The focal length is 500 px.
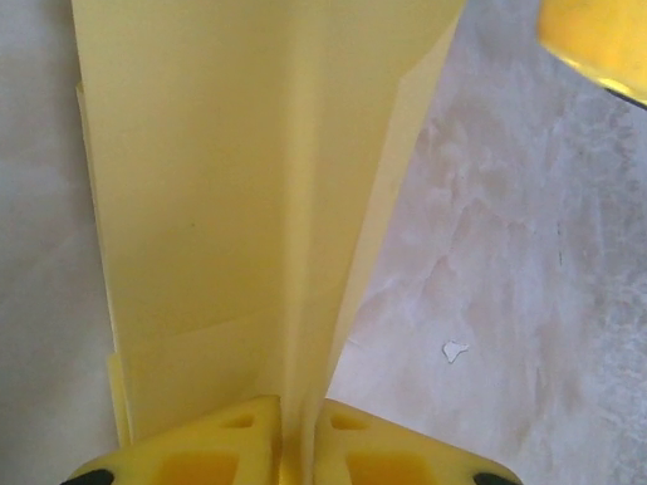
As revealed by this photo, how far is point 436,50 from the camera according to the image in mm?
169

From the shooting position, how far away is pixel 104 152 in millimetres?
81

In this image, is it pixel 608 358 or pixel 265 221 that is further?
pixel 608 358

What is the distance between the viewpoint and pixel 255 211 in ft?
0.341

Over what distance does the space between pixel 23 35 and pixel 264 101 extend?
0.161ft

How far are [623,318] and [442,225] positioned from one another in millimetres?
237

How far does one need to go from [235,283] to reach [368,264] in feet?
0.147

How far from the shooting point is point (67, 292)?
2.94 inches

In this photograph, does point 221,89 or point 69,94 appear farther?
point 221,89

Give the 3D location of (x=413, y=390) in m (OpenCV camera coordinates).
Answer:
(0.026, 0.043, 0.145)

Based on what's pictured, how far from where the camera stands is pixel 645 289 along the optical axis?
1.258 feet

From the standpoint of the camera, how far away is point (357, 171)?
0.132 meters

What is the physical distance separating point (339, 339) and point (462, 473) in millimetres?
59

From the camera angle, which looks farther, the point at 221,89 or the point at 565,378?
the point at 565,378

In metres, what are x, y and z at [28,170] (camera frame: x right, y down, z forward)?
(-0.045, -0.011, 0.071)

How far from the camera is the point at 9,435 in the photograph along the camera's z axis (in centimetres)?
6.7

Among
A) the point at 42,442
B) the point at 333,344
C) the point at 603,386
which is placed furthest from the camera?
the point at 603,386

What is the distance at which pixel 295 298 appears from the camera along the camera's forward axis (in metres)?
0.112

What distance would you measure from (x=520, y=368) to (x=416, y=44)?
0.430ft

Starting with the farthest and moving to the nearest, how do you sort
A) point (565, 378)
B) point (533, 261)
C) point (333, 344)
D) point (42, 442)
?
point (565, 378) > point (533, 261) > point (333, 344) > point (42, 442)

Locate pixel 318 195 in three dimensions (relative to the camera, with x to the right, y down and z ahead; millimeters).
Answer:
(-1, -11, 120)

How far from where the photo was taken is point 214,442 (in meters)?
0.071
